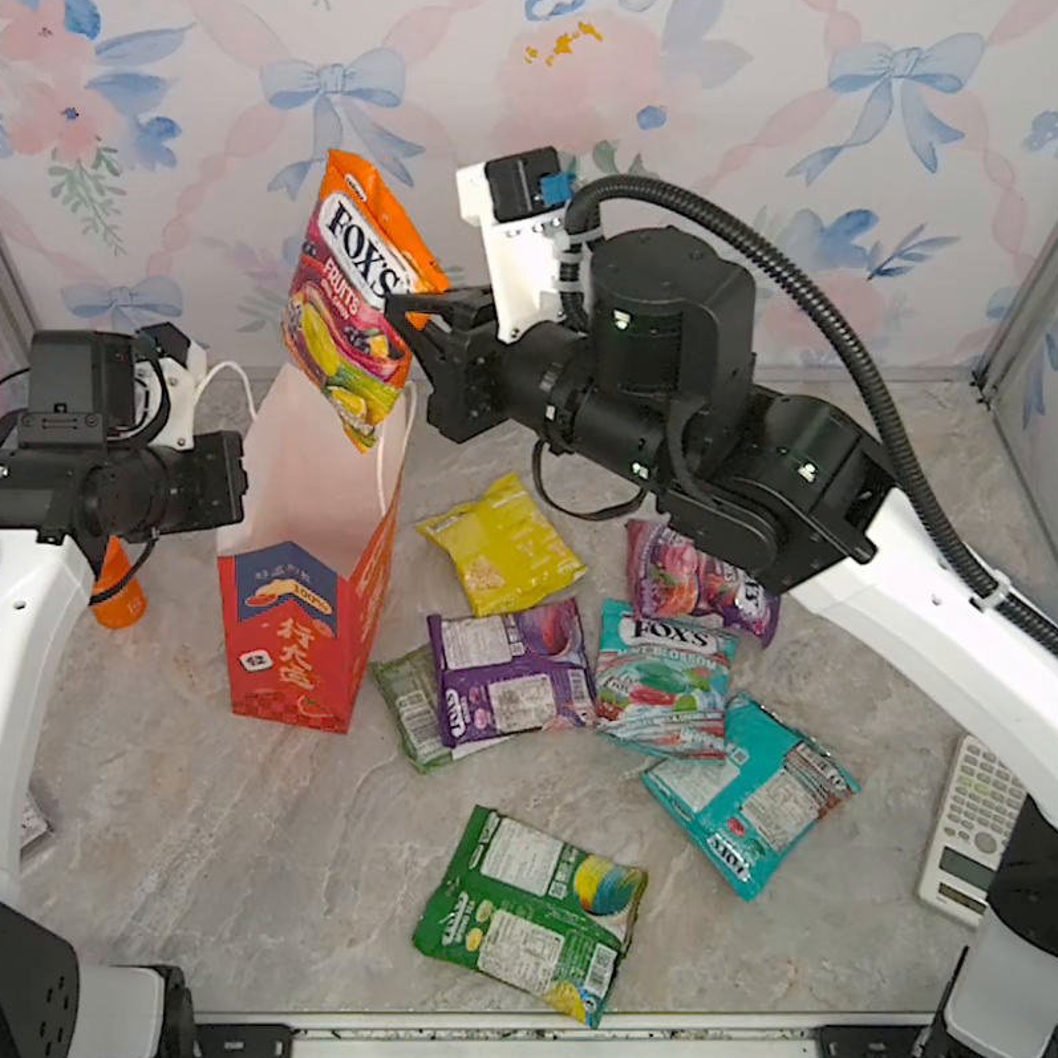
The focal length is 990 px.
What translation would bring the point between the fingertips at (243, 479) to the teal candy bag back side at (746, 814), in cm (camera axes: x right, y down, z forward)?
42.0, 28.9, 6.6
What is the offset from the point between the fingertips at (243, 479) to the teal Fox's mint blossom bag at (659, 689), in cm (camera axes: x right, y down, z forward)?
35.8, 19.6, 13.4
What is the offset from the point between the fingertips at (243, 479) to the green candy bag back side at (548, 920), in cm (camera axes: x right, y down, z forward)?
24.4, 35.5, 0.9
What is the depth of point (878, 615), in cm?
44.8
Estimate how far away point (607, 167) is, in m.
1.058
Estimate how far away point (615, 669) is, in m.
0.956
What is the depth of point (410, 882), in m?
0.852
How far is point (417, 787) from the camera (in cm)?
90.1
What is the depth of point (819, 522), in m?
0.427
